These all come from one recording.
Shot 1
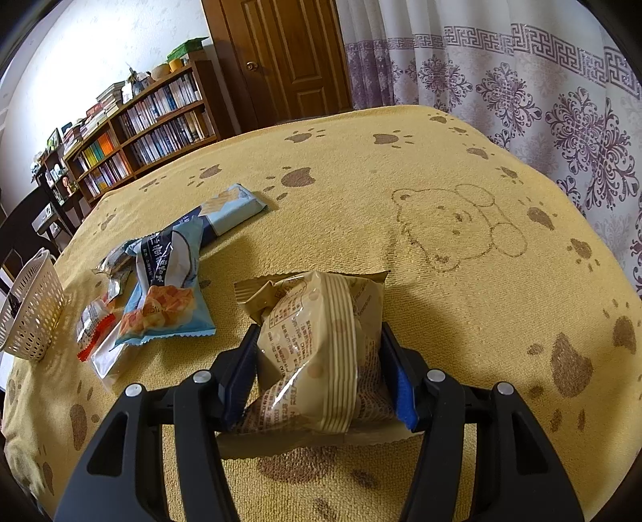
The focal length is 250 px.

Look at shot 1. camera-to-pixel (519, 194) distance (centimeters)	18.1
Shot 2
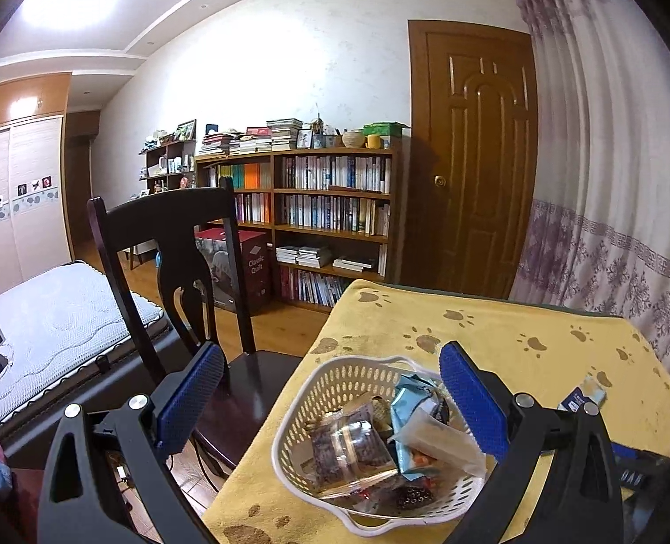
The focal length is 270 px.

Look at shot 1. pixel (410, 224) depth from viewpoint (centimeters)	17.8
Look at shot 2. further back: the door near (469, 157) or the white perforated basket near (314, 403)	door
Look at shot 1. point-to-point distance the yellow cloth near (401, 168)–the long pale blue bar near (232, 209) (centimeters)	17.4
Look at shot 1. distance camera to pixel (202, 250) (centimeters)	20.5
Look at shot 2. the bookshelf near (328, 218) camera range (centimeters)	174.7
